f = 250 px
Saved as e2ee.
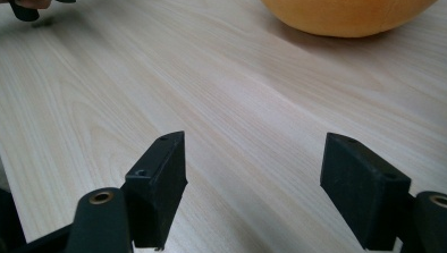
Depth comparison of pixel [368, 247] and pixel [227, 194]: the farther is pixel [227, 194].
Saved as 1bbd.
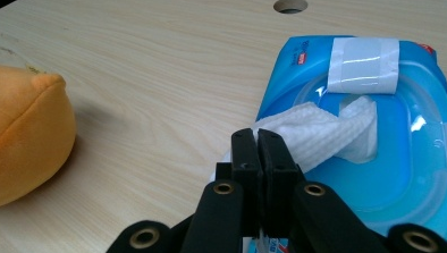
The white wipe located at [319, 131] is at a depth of 0.116 metres.
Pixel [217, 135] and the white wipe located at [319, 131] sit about 0.129 metres from each other.
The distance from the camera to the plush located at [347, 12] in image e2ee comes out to 0.160 metres.
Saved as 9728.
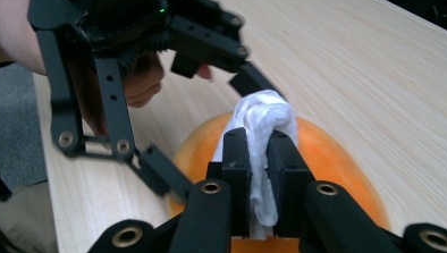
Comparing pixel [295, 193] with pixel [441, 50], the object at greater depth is pixel [441, 50].
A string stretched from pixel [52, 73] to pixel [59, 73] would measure 0.003 metres.
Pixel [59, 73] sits 0.114 metres from the camera.
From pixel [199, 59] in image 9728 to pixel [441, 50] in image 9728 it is 0.415 metres.
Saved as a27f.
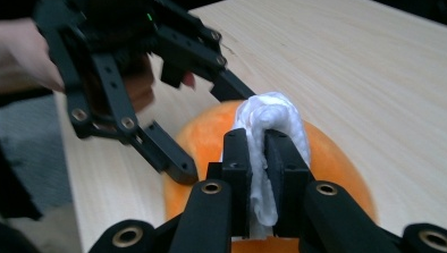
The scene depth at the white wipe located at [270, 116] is 0.084 metres.
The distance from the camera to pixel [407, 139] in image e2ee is 0.145 metres.
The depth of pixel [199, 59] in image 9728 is 0.153 metres.
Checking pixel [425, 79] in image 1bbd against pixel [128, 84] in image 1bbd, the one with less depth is pixel [425, 79] in image 1bbd.
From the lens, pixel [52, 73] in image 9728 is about 0.114 metres away.
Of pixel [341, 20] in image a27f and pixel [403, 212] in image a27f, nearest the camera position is pixel [403, 212] in image a27f.
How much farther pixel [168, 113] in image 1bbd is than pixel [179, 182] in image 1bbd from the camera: 0.053 metres.
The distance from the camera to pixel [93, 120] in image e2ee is 0.205 metres.
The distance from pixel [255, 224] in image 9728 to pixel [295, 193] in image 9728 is 0.019 metres.
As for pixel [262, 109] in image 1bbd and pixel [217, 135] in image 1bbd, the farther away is pixel [217, 135] in image 1bbd.
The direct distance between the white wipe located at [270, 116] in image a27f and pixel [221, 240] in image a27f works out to 0.047 metres.
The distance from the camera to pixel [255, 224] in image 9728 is 0.080 metres.
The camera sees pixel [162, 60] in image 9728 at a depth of 0.326 metres.
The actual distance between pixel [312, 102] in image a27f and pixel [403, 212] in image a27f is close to 0.152 metres.
